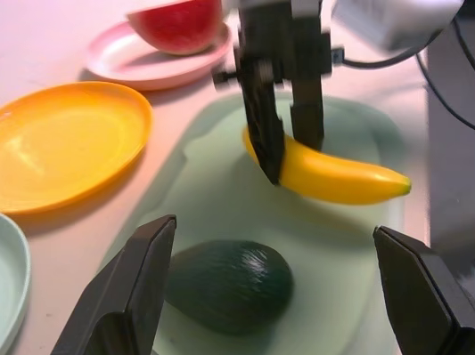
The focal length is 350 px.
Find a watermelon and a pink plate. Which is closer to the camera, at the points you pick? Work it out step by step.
Watermelon: pixel (184, 27), depth ≈ 42.1 cm
Pink plate: pixel (119, 58), depth ≈ 47.3 cm
Compare the depths: 42.1 < 47.3
Closer to the camera: watermelon
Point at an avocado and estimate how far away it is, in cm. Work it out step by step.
Location: (231, 285)
Opposite edges: (220, 331), (239, 240)
Size in pixels = √((239 − 220)² + (331 − 240)²) = 93 px
Real size ≈ 5.2 cm
Depth = focal length × real size ÷ size in pixels = 350 × 5.2 ÷ 93 = 19.6 cm
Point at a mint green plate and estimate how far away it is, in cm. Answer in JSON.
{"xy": [333, 335], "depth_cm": 22.2}
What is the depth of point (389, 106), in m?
0.368
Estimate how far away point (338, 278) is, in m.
0.247
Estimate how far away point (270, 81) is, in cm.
23.7
